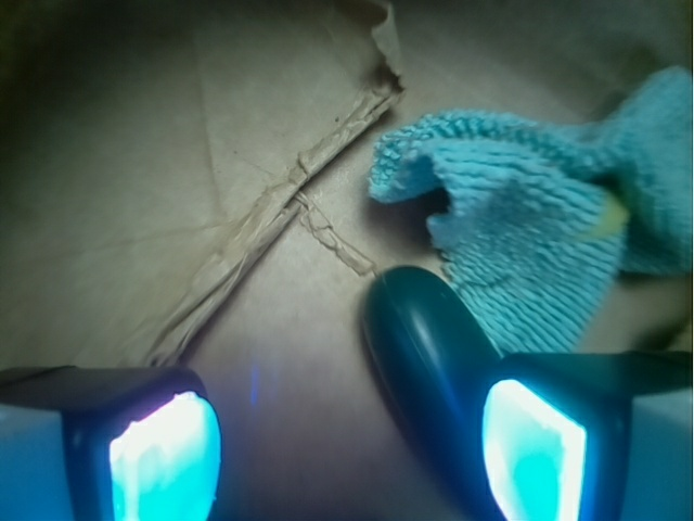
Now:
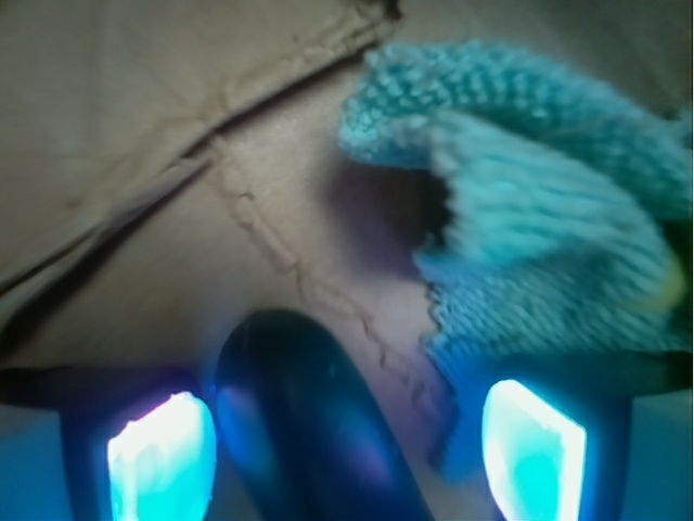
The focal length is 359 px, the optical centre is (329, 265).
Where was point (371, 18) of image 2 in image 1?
[383, 95]
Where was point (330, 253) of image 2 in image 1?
[393, 254]
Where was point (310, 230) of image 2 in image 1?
[376, 241]
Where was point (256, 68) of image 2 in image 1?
[317, 144]
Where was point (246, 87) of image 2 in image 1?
[314, 157]
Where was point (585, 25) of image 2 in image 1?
[528, 55]
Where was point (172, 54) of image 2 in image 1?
[260, 147]
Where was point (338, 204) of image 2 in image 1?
[391, 219]
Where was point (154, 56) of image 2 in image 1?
[249, 151]
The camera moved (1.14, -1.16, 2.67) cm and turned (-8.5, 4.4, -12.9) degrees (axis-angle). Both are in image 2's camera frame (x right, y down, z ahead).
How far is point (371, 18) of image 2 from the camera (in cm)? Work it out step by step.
Match in image 1: (383, 95)
Lens distortion: too large to triangulate
Depth by eye ~ 6.1 cm
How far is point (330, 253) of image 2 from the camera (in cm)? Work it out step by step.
Match in image 1: (393, 254)
Lens distortion: small
With the camera's turn undone = (393, 254) rotated by (8.5, -4.4, 12.9) degrees = (373, 213)
Disparity in x = 373 - 330 = 43 px
Pixels from centre = 373 - 329 = 44 px
Depth = (focal length * move right - pixels from centre * move ahead) / disparity = (359 * 1.14 - 44 * 2.67) / 43 = (409.26 - 117.48) / 43 = 291.78 / 43 = 6.8 cm
